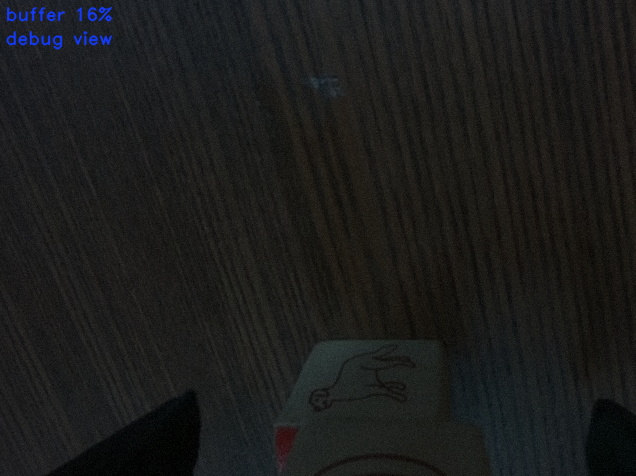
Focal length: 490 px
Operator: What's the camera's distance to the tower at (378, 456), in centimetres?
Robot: 7.1 cm
